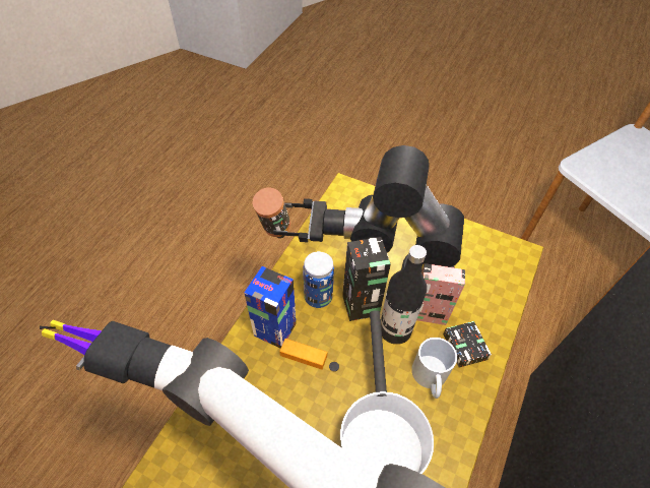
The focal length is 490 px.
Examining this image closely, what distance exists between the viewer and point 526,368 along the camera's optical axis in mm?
1764

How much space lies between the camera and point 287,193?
7.436 ft

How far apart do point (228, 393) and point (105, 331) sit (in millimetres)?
237

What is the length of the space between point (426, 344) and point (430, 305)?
3.71 inches

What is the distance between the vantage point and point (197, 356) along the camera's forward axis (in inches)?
28.78

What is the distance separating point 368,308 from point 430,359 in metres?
0.175

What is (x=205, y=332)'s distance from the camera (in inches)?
71.84

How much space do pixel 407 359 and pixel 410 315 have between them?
0.136 meters

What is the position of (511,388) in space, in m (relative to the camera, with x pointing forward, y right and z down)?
(1.716, 0.655, 0.509)

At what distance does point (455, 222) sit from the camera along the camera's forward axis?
106.2cm

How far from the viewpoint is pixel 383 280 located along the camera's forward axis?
1.019m

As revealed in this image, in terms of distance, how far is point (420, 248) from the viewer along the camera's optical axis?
0.890 metres

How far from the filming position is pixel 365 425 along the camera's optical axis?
0.985 metres

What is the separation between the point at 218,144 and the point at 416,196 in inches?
68.12

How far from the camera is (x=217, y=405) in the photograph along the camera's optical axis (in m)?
0.655

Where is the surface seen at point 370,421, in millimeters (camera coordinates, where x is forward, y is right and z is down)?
(990, 93, 364)

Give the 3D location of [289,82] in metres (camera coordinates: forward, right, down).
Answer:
(2.779, -0.198, -0.903)
